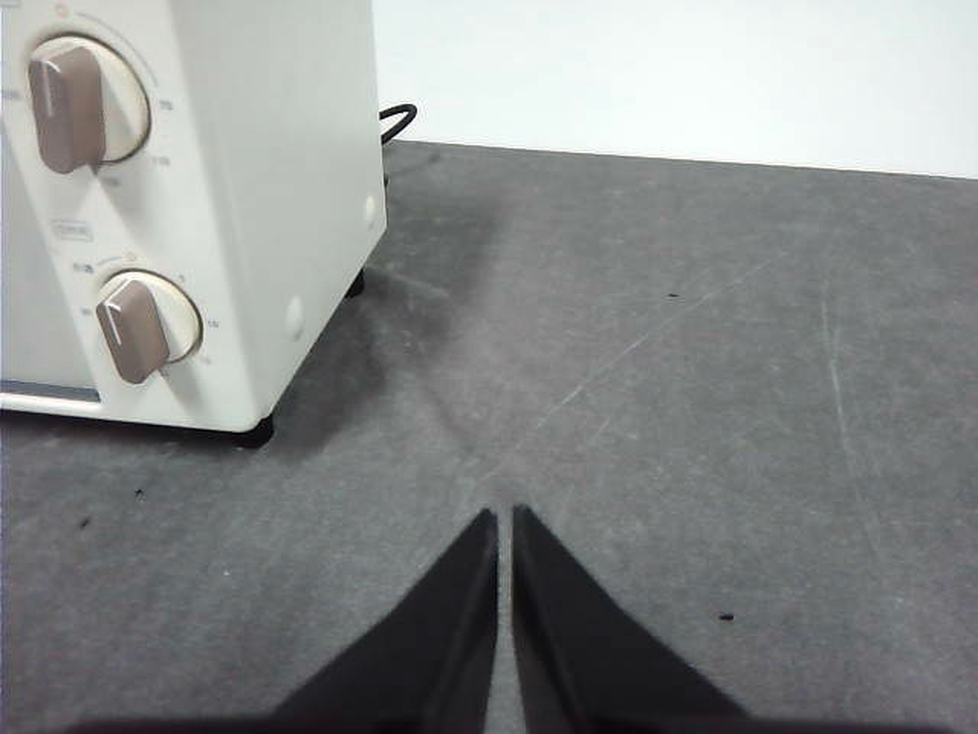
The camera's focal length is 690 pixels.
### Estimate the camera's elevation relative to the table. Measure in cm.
20.8 cm

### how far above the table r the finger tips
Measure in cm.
11.4 cm

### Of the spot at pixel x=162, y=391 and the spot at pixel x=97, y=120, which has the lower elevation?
the spot at pixel x=162, y=391

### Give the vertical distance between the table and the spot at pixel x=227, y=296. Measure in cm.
8.8 cm

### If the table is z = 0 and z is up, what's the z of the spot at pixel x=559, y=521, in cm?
0.0 cm

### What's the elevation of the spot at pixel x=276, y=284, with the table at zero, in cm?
7.7 cm

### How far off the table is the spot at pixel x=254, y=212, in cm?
11.0 cm

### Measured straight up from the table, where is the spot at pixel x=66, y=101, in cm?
15.5 cm

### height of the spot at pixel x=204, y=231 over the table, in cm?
11.2 cm

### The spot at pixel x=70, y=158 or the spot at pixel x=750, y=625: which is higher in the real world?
the spot at pixel x=70, y=158

